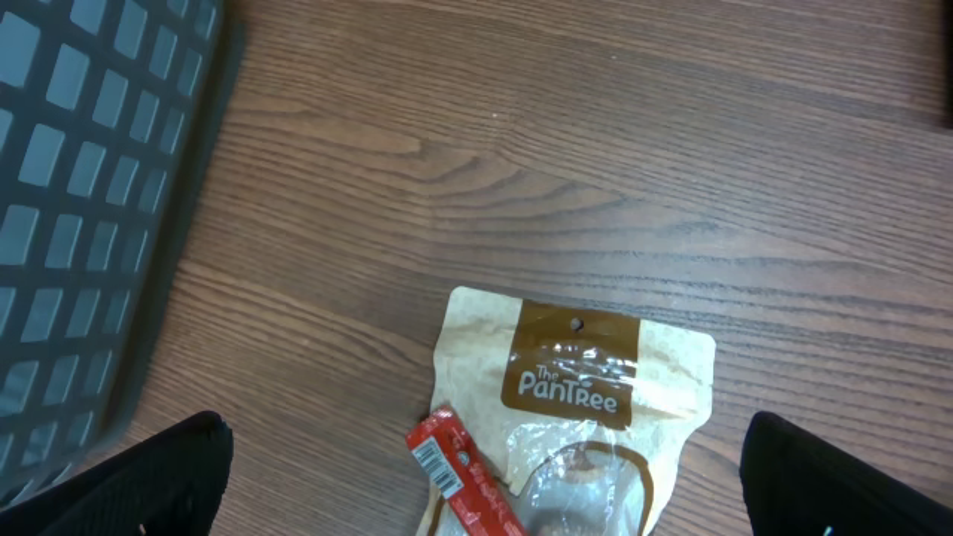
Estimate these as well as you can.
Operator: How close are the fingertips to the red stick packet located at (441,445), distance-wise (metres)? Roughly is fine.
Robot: That's about 0.20 m.
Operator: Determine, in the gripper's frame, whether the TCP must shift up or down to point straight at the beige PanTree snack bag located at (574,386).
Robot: Shift down.
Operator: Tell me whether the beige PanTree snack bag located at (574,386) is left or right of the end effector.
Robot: From what I can see, right.
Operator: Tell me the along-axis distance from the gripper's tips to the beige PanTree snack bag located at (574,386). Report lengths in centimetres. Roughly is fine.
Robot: I'd say 15 cm.
